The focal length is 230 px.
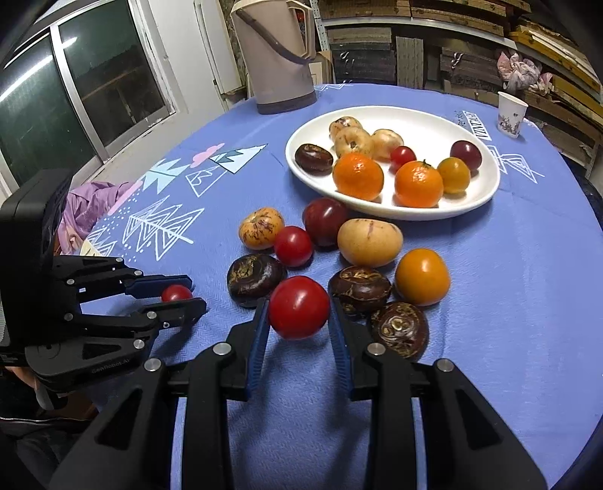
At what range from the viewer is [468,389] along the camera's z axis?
0.047 m

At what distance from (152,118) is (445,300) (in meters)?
1.609

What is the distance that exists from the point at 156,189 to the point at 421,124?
1.521 ft

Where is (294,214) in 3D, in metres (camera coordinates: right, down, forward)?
(-0.004, -0.034, 0.231)

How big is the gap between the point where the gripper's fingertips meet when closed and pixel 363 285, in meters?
0.040

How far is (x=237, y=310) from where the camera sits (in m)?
0.172

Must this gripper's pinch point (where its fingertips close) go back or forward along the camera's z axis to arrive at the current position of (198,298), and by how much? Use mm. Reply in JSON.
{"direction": "forward", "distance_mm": 35}

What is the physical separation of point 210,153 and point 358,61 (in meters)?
1.245

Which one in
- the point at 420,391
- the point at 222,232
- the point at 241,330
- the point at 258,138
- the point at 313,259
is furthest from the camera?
the point at 258,138

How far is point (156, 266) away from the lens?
225 millimetres

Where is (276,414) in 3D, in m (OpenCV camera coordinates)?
(-0.014, 0.103, 0.117)

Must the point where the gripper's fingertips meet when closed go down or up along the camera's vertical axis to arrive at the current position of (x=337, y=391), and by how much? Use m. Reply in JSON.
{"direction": "down", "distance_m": 0.051}

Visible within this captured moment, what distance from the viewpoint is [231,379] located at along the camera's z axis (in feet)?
0.206

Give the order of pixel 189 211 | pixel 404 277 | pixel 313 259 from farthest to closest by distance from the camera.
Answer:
pixel 189 211
pixel 313 259
pixel 404 277

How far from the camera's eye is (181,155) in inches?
16.84

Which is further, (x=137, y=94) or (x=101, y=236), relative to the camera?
(x=137, y=94)

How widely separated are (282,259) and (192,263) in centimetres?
10.3

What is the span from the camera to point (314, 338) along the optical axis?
0.147 metres

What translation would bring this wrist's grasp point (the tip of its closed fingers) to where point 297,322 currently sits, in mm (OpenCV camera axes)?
(-2, -3, -27)

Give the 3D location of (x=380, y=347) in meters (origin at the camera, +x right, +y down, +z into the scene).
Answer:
(0.030, 0.036, 0.075)

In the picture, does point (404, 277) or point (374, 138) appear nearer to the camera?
point (404, 277)

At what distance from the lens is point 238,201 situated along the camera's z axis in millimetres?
269

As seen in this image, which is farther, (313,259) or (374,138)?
(374,138)

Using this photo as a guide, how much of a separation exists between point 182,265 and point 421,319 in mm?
217

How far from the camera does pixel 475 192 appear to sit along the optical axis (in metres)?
0.185

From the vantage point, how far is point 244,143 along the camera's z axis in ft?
1.284

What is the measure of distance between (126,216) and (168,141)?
1.142 meters
